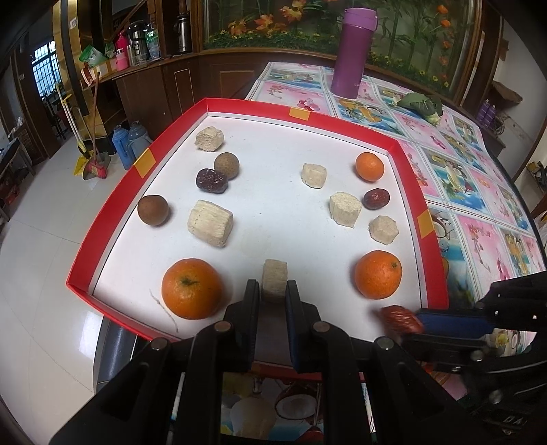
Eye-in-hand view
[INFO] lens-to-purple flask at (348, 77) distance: 32.9 centimetres
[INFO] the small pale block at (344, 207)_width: 2.5 centimetres
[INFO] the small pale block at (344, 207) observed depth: 15.4 centimetres
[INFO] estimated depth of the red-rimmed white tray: 16.2 centimetres
